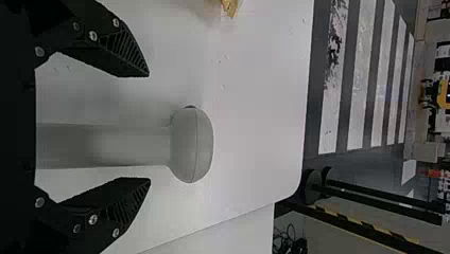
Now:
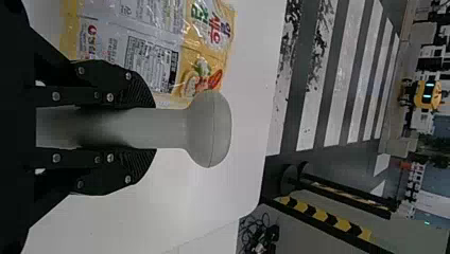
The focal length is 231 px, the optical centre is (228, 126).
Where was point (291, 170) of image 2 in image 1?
[314, 176]
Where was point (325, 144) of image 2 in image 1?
[348, 147]
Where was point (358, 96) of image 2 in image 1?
[377, 99]
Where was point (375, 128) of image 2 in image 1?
[398, 132]
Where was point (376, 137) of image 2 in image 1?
[400, 141]
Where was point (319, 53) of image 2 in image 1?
[335, 49]
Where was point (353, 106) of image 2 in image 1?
[374, 107]
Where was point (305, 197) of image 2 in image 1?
[333, 205]
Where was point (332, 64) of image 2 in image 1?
[349, 61]
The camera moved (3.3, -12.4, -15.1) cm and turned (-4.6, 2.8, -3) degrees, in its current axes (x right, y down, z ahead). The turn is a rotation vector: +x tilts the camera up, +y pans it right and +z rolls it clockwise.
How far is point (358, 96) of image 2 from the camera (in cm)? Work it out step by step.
Match in image 1: (377, 99)
Lens distortion: small
With the camera's turn undone = (377, 99) rotated by (4.6, -2.8, 3) degrees = (365, 89)
Parallax in x = 365 − 358 = 7 px, too small to triangulate
Estimated depth ≈ 355.6 cm
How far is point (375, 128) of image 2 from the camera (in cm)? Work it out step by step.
Match in image 1: (398, 132)
Lens distortion: small
With the camera's turn undone = (398, 132) rotated by (4.6, -2.8, 3) degrees = (381, 122)
Parallax in x = 381 − 375 = 6 px, too small to triangulate
Estimated depth ≈ 480.6 cm
